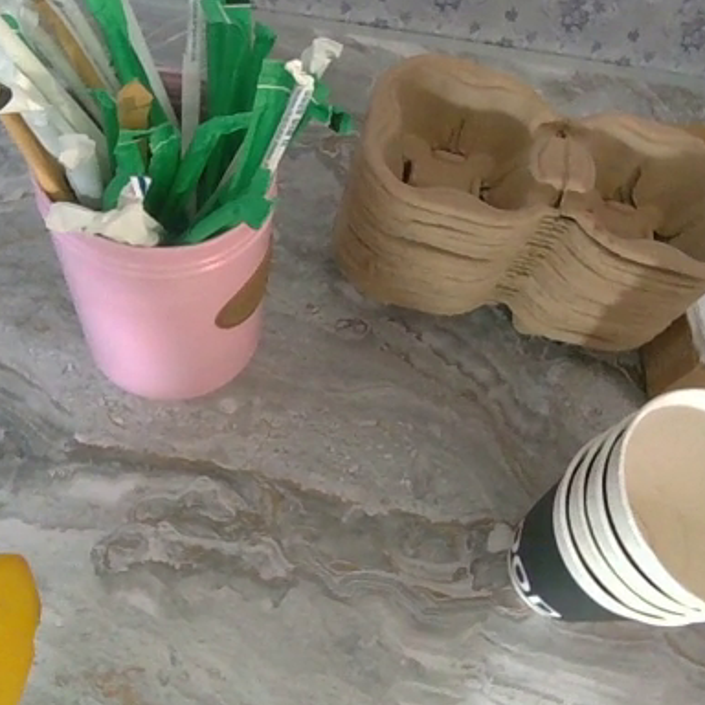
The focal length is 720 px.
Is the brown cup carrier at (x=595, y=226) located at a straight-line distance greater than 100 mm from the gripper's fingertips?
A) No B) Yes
B
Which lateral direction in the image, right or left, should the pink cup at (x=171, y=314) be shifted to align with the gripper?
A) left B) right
B
